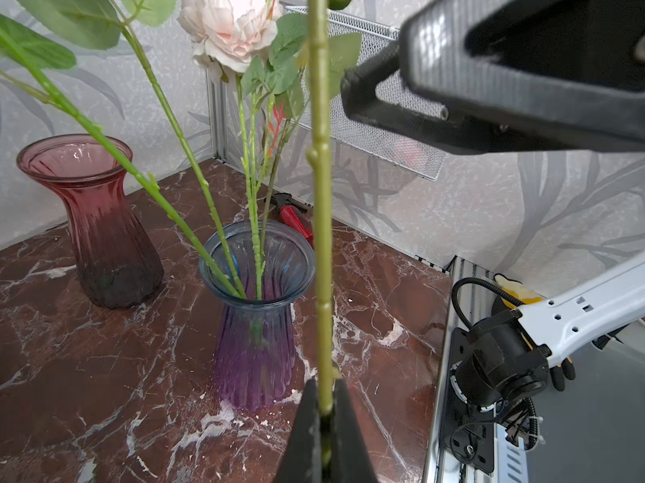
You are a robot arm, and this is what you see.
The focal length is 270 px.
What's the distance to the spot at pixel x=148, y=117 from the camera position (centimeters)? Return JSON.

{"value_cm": 62.1}

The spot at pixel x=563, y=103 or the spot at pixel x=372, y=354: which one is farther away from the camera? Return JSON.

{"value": "spot at pixel x=372, y=354"}

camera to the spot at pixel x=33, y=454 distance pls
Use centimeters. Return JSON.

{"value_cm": 29.1}

